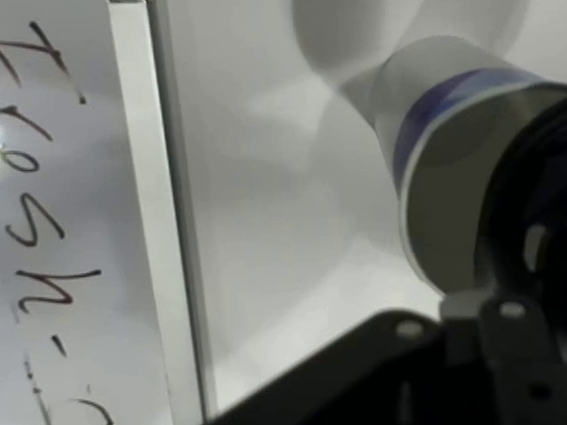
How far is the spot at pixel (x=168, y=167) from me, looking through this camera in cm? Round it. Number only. 27
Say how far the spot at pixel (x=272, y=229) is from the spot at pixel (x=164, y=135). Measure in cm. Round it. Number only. 6
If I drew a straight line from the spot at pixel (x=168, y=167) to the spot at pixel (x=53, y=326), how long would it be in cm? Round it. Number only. 8
